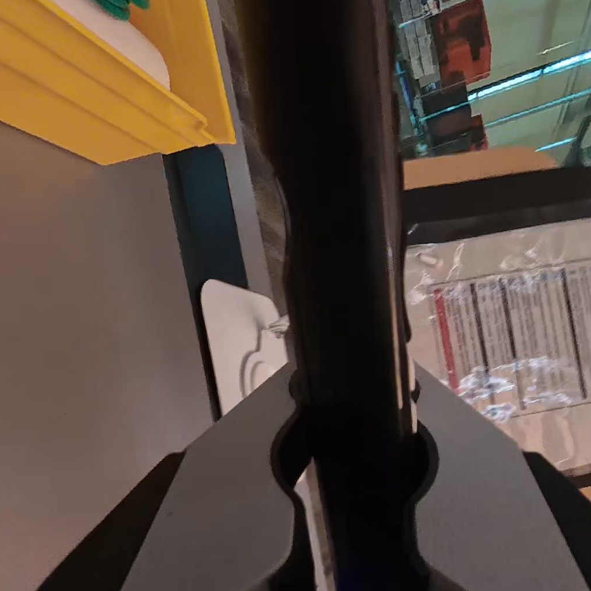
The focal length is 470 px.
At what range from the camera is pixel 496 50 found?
15.109 feet

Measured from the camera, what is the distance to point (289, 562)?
65 mm

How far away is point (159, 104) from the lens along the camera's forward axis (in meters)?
0.308

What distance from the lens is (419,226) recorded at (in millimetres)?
417

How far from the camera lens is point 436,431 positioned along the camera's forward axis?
9.2 centimetres

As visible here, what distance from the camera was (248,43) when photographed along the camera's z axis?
77mm

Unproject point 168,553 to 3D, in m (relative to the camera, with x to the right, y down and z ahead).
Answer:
(-0.020, 0.041, 0.070)

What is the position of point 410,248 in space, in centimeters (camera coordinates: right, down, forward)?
(10.3, -3.6, 41.1)

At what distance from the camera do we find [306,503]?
0.537m

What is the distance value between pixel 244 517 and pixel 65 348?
10.42 inches

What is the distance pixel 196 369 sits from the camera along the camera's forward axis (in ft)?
1.381

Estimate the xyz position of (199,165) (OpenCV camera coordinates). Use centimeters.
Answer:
(-9.0, -12.1, 53.4)

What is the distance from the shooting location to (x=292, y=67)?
75mm
